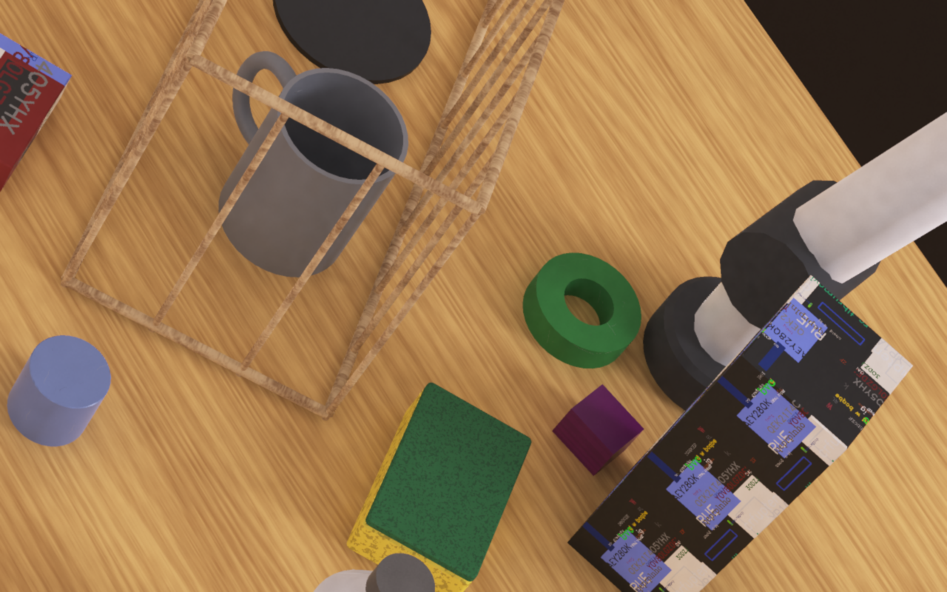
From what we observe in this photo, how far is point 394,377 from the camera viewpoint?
5.327ft

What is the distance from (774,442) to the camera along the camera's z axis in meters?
1.477

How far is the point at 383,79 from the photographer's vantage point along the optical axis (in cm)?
173.3

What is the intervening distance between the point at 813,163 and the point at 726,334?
227 millimetres

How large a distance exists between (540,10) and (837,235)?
202mm

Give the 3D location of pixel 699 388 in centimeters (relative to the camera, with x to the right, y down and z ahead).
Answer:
(13.0, 5.3, 167.5)

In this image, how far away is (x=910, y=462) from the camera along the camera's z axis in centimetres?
174.9

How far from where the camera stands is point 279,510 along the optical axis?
60.83 inches

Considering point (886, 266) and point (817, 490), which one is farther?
point (886, 266)

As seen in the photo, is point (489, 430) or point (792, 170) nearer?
point (489, 430)

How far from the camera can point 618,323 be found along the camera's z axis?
1.687 metres

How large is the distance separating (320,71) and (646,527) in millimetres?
305

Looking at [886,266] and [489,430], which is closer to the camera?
[489,430]

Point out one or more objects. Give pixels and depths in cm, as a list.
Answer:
- box (743, 448): 149.2 cm
- sponge (441, 488): 155.3 cm

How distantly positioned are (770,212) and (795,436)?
0.194 metres

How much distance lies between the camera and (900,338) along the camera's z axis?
5.907ft

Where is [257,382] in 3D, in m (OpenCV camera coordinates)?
(-0.117, 0.047, 1.578)

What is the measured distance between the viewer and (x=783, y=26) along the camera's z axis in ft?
7.613
